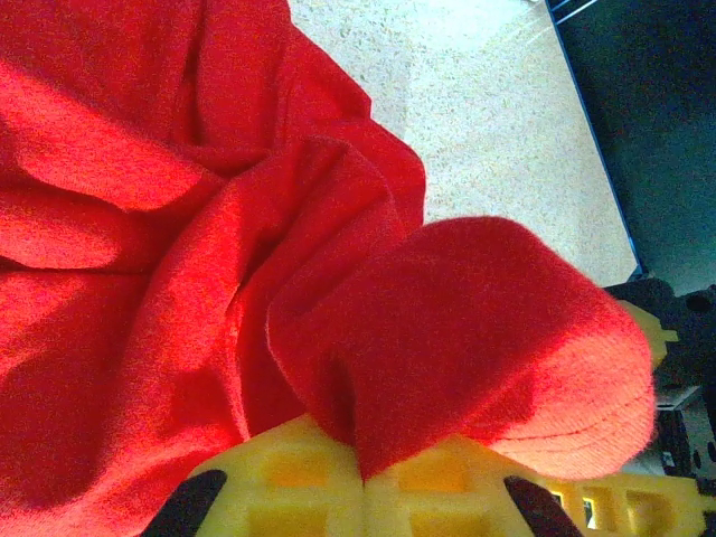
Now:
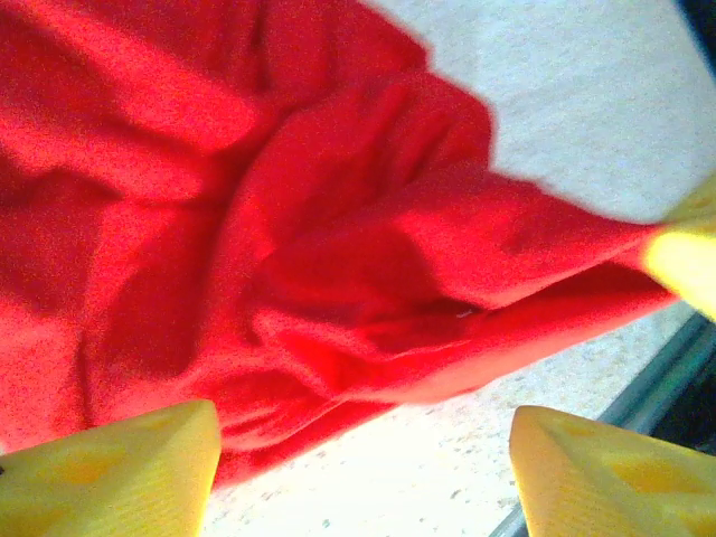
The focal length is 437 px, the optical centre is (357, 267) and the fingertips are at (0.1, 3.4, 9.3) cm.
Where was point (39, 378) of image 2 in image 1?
out of view
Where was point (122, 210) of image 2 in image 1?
[14, 286]
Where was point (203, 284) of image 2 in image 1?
[115, 375]
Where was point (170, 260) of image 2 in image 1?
[74, 344]
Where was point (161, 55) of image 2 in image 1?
[67, 99]
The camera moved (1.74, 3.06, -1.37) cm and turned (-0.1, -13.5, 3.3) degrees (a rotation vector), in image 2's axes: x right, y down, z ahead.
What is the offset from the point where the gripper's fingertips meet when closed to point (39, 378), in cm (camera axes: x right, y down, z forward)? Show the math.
Match in image 1: out of view, so can't triangulate
Estimated depth ~ 13.5 cm
Right of the camera ~ -10.0 cm
Down from the camera ~ 3.5 cm
From the fingertips = (right, down, depth) - fingertips = (-10.0, 3.5, 13.5) - (0.1, 3.4, 9.3) = (-10.1, 0.1, 4.2) cm
If I closed now, would that point be between the fingertips? no
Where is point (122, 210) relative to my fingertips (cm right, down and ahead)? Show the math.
Match in image 1: (14, 286)
Lens distortion: small
Without the rotation = (14, 286) rotated by (0.1, 13.5, -3.3) degrees = (158, 297)
Disparity in y = 297 - 210 = 87 px
Pixels from centre = 297 - 267 = 30 px
Depth = (focal length * move down - pixels from centre * move ahead) / disparity = (437 * 3.06 - 30 * (-1.37)) / 87 = (1337.22 - (-41.1)) / 87 = 1378.32 / 87 = 15.8 cm
Right of the camera ~ -8.6 cm
Down from the camera ~ -2.1 cm
From the fingertips = (right, down, depth) - fingertips = (-8.6, -2.1, 15.8) - (0.1, 3.4, 9.3) = (-8.7, -5.5, 6.5) cm
If I closed now, would that point be between the fingertips? no
